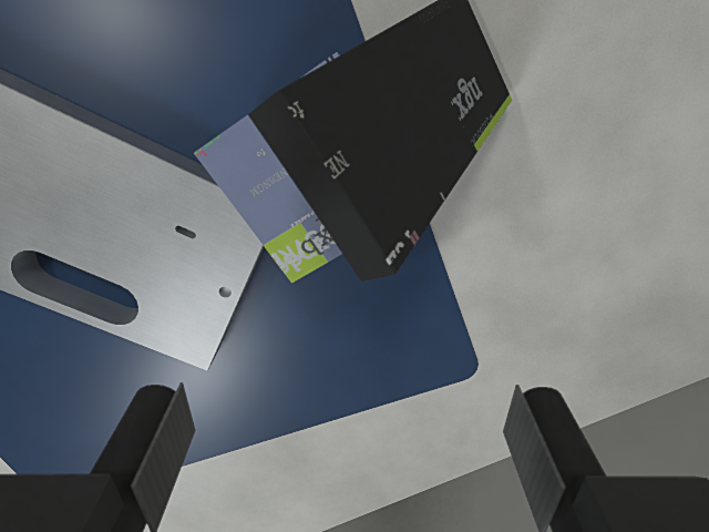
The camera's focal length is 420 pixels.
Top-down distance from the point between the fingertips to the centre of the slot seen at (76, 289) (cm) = 18 cm
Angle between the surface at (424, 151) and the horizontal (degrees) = 57 deg
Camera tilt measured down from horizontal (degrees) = 66 deg
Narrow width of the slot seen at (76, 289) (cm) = 3 cm
